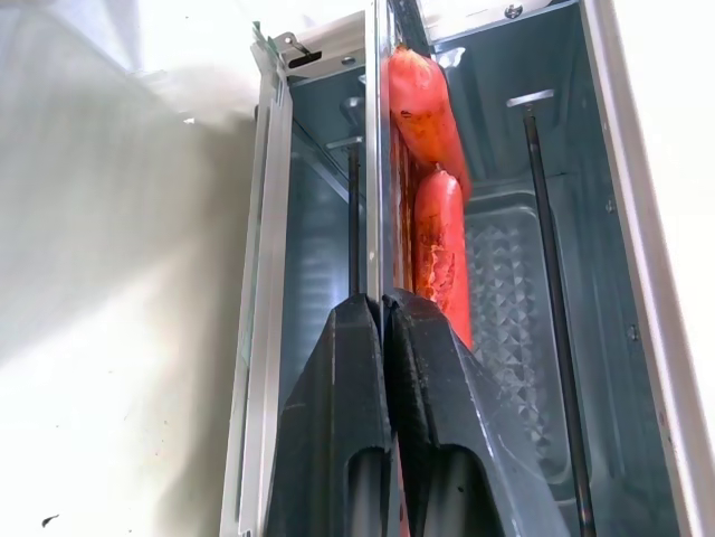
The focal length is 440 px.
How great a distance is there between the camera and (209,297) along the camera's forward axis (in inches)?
10.68

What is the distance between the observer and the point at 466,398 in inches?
2.45

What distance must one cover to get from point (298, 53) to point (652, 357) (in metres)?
0.18

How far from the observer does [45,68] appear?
0.20 m

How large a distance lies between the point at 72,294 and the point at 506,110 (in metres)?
0.23

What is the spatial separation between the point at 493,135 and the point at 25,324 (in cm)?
24.4

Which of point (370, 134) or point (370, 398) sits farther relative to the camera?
point (370, 134)

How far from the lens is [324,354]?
7.0 centimetres

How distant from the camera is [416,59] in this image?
0.12 metres

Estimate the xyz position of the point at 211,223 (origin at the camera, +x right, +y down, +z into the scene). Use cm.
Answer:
(-9.1, -2.9, 28.7)

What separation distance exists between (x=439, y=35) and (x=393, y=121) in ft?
0.32

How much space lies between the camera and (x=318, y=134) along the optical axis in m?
0.23

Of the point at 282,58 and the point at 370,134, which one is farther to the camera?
the point at 282,58

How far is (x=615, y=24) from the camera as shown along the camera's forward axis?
0.16 m

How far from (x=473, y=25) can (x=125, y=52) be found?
0.622ft

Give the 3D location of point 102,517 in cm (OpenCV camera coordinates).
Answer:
(-10.5, 10.5, 18.4)

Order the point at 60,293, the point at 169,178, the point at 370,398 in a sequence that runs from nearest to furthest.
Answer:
the point at 370,398 → the point at 60,293 → the point at 169,178

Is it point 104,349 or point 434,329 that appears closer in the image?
point 434,329

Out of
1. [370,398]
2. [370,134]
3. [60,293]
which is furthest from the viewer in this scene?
[60,293]

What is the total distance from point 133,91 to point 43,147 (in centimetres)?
7.4

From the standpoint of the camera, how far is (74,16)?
218mm

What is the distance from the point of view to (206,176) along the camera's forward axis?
0.29 metres

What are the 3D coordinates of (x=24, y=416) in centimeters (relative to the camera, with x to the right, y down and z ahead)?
(-12.3, 5.6, 16.4)
